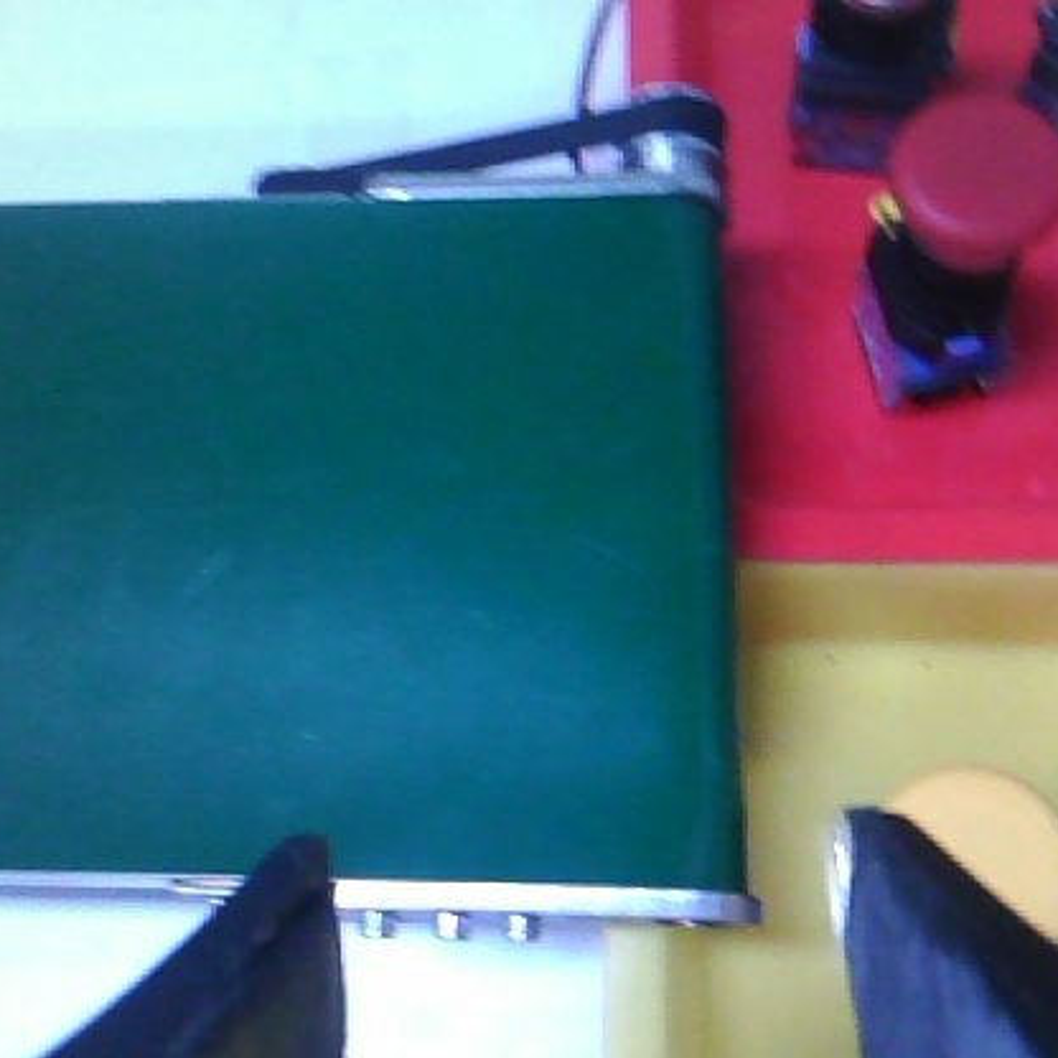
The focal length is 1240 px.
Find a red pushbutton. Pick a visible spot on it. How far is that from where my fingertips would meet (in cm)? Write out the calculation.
Where the fingertips would meet: pixel (606, 921), depth: about 11.7 cm
Red pushbutton: pixel (977, 164), depth: about 26.1 cm
Ahead = object depth - fingertip depth = 26.1 - 11.7 = 14.4 cm
Right of the fingertips: about 7.8 cm
Down from the fingertips: about -11.9 cm
Total distance = sqrt(ahead^2 + right^2 + down^2) = sqrt(14.4^2 + 7.8^2 + (-11.9)^2) = 20.2 cm
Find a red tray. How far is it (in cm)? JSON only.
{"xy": [1005, 476], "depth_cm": 32.5}
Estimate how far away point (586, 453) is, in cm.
26.1
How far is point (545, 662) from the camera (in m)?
0.249
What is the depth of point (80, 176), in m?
0.373
